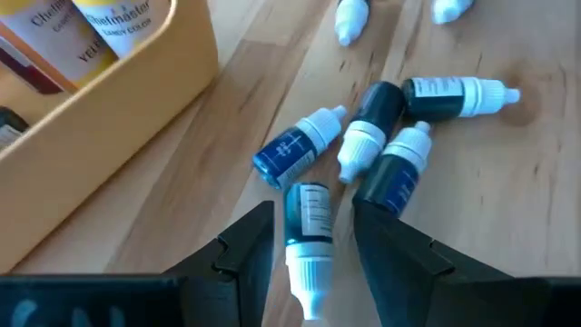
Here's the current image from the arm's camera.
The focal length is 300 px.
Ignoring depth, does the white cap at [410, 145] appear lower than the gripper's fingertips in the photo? No.
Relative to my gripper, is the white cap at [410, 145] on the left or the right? Right, I think.
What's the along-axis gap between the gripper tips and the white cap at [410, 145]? Close to 1.7 cm.
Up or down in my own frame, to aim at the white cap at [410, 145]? The gripper should go up.
